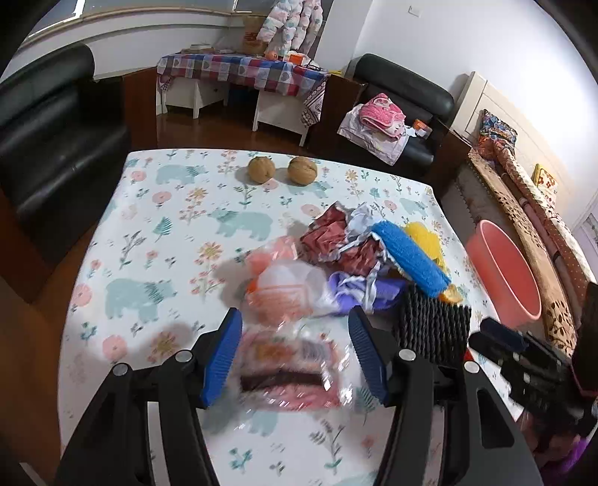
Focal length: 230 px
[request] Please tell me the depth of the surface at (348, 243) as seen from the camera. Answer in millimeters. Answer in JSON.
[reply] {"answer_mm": 207}
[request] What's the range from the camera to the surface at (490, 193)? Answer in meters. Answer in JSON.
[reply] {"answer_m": 0.760}
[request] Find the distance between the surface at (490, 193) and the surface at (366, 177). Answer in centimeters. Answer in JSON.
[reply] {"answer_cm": 90.4}
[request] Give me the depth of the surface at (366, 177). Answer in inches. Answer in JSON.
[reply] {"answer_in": 13.4}
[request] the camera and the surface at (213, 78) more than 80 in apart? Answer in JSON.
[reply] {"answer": false}
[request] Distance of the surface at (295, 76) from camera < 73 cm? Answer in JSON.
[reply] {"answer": false}
